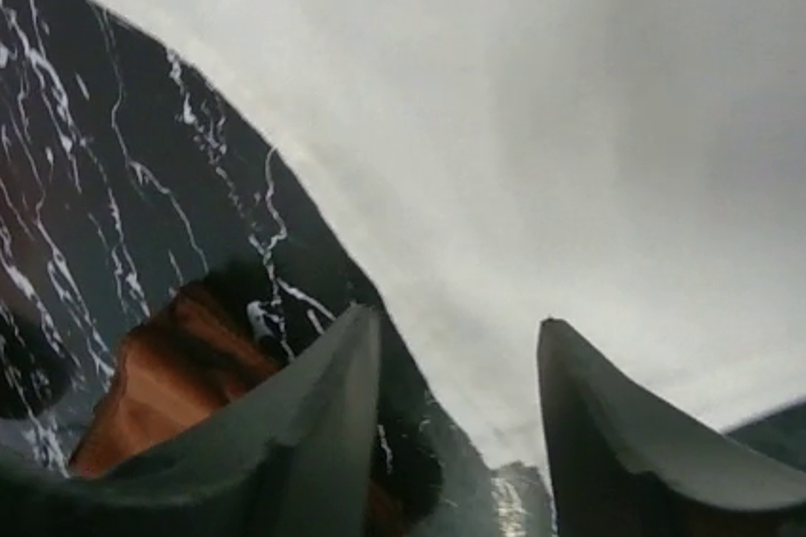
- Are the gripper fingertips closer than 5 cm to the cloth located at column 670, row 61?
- No.
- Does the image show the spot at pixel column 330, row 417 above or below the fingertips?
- Below.
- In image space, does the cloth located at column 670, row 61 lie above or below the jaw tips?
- Above.
